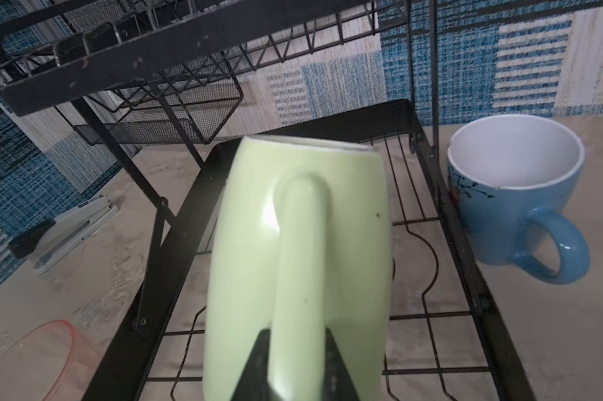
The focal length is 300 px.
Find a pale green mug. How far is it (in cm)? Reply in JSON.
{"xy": [303, 243], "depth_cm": 9.1}
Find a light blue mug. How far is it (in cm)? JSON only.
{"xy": [515, 156], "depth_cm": 25.1}
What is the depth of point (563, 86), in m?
0.38
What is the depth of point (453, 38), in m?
0.39
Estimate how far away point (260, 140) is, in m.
0.12
